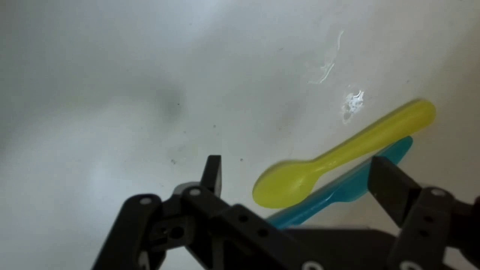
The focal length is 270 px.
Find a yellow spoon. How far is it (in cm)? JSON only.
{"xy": [285, 182], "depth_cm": 21.9}
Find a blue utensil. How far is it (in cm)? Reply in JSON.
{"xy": [345, 189], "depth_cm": 22.7}
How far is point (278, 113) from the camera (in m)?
0.208
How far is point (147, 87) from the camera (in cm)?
19.2
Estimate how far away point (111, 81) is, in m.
0.188
